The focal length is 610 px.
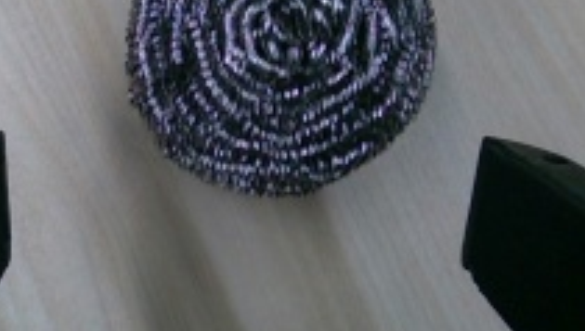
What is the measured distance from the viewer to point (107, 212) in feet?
0.447

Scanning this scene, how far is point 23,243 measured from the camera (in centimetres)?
13.2

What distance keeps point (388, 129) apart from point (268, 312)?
0.177 ft

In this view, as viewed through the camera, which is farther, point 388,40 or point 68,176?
point 68,176

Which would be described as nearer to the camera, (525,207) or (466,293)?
(525,207)

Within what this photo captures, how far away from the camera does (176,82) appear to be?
108mm

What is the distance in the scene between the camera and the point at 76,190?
0.443 feet

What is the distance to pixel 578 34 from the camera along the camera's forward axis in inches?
6.18

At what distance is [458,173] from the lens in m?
0.151

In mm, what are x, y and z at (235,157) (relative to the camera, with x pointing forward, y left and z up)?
(111, 11, 2)

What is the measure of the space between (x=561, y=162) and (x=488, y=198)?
0.011 m

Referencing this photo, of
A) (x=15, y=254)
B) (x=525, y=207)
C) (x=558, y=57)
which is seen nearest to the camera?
(x=525, y=207)

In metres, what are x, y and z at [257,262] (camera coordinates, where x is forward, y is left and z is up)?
(0.142, 0.009, -0.022)

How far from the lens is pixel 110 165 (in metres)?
0.137

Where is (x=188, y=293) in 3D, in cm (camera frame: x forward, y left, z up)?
(13.9, 2.4, -2.9)

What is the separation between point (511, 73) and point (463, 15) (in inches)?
0.70

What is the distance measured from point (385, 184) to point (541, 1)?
59 mm

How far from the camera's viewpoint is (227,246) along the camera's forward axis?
0.462ft

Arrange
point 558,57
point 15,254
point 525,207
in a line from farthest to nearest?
1. point 558,57
2. point 15,254
3. point 525,207

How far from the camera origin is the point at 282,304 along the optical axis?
14.3 cm

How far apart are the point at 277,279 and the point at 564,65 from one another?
85mm

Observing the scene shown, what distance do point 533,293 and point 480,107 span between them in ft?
0.228
